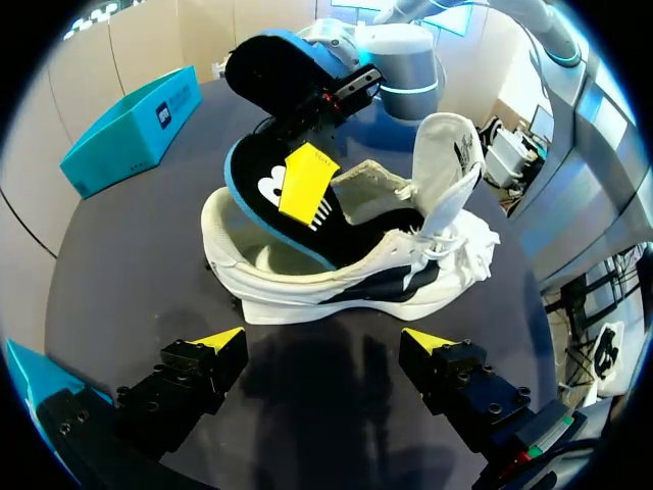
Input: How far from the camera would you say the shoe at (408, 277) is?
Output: It's 5.7 inches away.
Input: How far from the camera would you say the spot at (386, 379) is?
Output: It's 6.7 inches away.
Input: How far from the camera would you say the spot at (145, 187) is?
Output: It's 11.1 inches away.
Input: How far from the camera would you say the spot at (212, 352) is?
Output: It's 2.6 inches away.
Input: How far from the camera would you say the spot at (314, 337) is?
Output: It's 7.4 inches away.
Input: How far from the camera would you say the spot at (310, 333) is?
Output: It's 7.5 inches away.
